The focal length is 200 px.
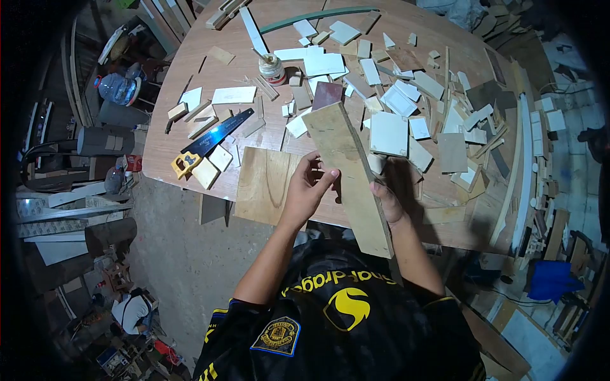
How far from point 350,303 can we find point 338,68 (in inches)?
28.81

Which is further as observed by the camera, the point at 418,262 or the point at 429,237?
the point at 429,237

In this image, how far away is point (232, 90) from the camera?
66.1 centimetres

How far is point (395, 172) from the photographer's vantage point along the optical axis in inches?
25.30

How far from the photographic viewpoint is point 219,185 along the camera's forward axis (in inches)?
27.41

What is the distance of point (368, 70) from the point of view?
60.5 centimetres

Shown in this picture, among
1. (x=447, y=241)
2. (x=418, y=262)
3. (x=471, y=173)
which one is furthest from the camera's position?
(x=447, y=241)

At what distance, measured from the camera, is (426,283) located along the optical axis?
1.135ft

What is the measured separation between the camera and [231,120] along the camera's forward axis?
0.669m

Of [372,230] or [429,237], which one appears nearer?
[372,230]

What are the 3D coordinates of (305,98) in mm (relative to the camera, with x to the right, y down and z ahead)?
(-38, -353, 635)

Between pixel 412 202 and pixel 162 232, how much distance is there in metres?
2.211

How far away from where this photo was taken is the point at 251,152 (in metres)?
0.675

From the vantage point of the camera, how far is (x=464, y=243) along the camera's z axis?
65.8cm

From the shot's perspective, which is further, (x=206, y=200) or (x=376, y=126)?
(x=206, y=200)

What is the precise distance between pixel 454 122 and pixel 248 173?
0.817 meters

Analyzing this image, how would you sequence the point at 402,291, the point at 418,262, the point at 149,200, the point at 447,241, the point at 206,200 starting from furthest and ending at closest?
the point at 149,200 > the point at 206,200 > the point at 447,241 > the point at 418,262 > the point at 402,291

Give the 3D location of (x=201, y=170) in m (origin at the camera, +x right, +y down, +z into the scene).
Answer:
(-0.456, -0.106, 0.679)

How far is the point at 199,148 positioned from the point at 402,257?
78.4 centimetres

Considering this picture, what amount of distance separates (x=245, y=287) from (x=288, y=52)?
2.644 ft

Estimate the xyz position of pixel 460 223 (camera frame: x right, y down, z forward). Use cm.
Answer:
(60.2, 11.0, 64.8)

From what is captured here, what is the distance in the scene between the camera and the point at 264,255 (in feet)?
1.142

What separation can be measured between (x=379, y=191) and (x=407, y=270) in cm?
20.0
